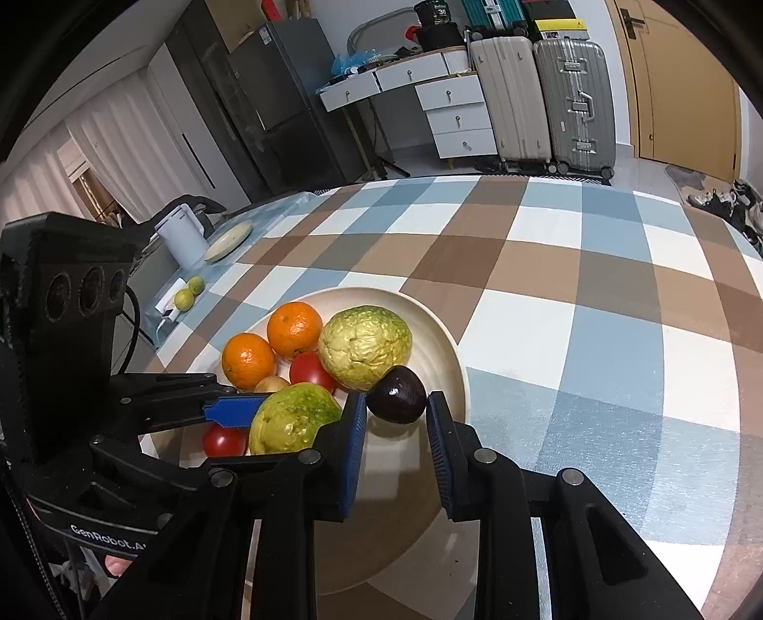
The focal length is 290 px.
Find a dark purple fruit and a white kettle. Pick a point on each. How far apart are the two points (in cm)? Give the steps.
Dark purple fruit: pixel (396, 394), depth: about 11.9 cm
White kettle: pixel (184, 233), depth: about 84.2 cm
Gap across the image: about 87.6 cm
Depth gap = 84.2 - 11.9 = 72.3 cm
Total distance = sqrt(gap across the image^2 + depth gap^2) = sqrt(87.6^2 + 72.3^2) = 113.6 cm
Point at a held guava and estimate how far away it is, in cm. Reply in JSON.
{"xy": [293, 420], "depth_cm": 11.1}
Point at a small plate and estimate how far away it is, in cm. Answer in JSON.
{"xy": [229, 241], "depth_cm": 77.5}
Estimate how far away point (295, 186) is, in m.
2.153
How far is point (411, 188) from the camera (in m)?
0.371
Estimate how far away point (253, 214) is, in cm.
98.0
